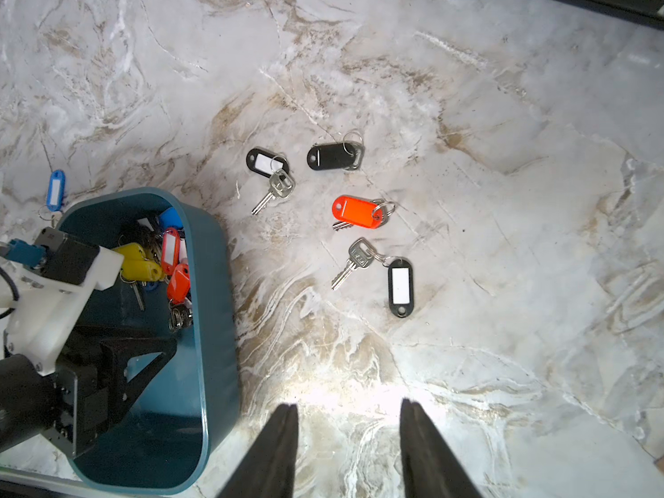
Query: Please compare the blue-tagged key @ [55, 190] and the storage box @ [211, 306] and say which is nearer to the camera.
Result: the storage box
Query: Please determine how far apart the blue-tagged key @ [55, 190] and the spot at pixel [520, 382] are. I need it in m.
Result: 0.547 m
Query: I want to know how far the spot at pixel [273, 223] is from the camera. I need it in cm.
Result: 30.6 cm
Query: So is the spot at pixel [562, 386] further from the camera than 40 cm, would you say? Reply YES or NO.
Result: NO
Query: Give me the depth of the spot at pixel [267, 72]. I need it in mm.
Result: 311 mm
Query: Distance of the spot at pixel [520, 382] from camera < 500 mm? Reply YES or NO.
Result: YES
